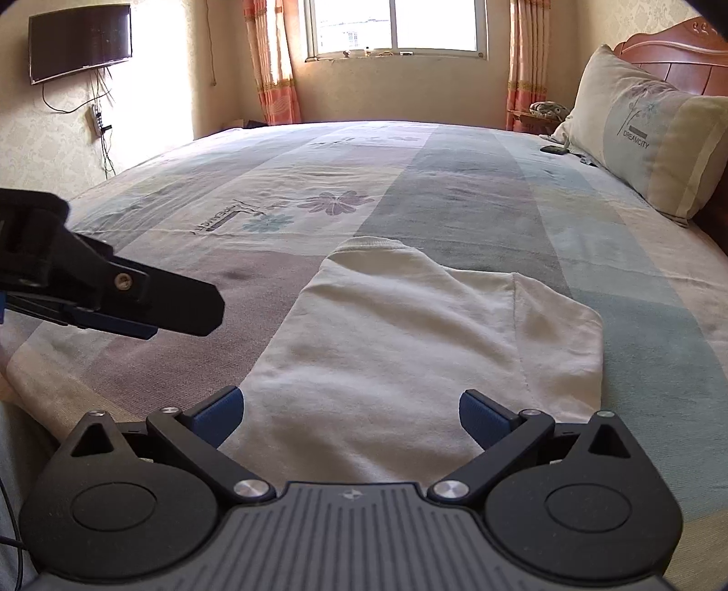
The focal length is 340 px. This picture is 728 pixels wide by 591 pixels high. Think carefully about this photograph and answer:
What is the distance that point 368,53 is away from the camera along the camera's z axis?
1.995 metres

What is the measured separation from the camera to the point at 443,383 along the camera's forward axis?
7.01 inches

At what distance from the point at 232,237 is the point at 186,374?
0.797ft

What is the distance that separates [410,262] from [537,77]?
2.347 m

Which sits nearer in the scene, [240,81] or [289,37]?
[289,37]

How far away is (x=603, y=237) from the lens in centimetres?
37.7

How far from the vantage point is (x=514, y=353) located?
19.3cm

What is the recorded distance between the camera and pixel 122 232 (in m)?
0.491

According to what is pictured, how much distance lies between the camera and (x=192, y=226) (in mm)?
470

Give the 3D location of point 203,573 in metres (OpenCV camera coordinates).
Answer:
(-0.022, 0.039, 0.036)

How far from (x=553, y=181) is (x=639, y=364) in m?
0.518

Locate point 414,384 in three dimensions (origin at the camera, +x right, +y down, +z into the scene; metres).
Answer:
(0.033, 0.038, 0.179)

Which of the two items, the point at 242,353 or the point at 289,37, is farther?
the point at 289,37

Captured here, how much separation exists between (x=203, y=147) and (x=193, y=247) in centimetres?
102.2

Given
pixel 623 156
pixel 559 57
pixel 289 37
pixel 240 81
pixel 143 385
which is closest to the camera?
pixel 143 385

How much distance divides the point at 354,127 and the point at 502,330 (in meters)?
1.231

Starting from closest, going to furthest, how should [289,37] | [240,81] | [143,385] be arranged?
[143,385] < [289,37] < [240,81]

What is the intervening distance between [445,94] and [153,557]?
2.633 metres

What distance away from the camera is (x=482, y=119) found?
201.8 cm

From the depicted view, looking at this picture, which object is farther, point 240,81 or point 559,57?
point 240,81

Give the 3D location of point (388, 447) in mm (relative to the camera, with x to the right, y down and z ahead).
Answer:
(17, 63, 151)

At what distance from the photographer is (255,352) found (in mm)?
248

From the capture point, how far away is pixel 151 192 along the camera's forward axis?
67.8 cm
